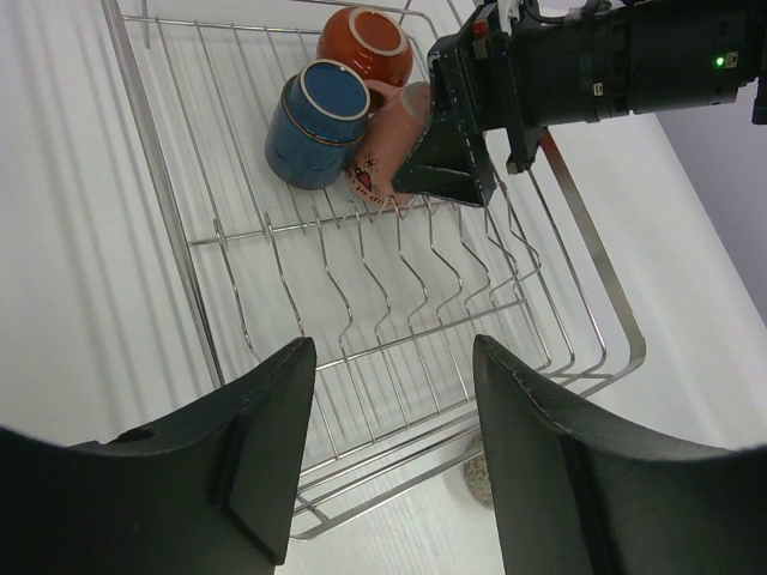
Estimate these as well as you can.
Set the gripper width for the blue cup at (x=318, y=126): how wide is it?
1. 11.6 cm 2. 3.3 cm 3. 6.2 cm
3. 6.2 cm
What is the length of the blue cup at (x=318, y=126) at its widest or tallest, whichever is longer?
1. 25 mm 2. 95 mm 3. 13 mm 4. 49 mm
2. 95 mm
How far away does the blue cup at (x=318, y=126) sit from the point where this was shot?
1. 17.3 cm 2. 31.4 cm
2. 31.4 cm
